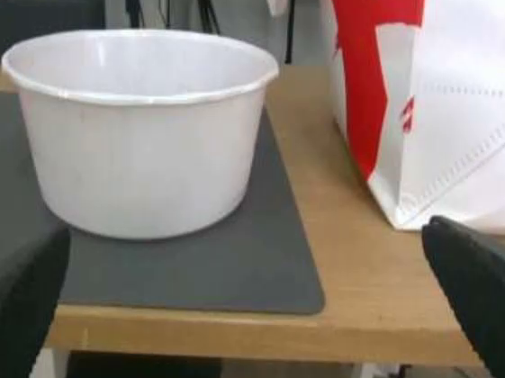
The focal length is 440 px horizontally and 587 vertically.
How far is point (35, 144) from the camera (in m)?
0.34
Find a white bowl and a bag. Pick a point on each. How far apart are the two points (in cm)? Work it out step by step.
White bowl: pixel (140, 129), depth ~ 29.0 cm
Bag: pixel (498, 44), depth ~ 33.1 cm
Gap in the image plane ~ 27.2 cm
Depth gap = 33.1 - 29.0 = 4.1 cm
Total distance = sqrt(gap in the image plane**2 + depth gap**2) = sqrt(27.2**2 + 4.1**2) = 27.5 cm
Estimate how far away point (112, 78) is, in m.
0.48
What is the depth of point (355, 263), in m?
0.33
